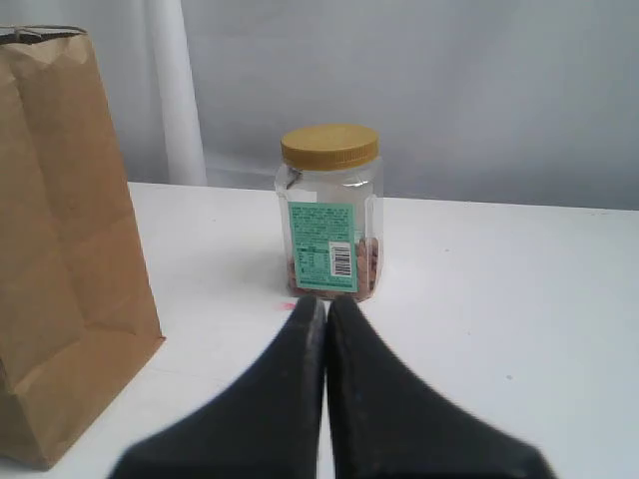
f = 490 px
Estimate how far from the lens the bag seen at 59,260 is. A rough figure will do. 335 millimetres
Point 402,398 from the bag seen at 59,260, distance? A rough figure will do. 321 millimetres
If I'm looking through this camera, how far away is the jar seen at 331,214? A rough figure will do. 448 millimetres
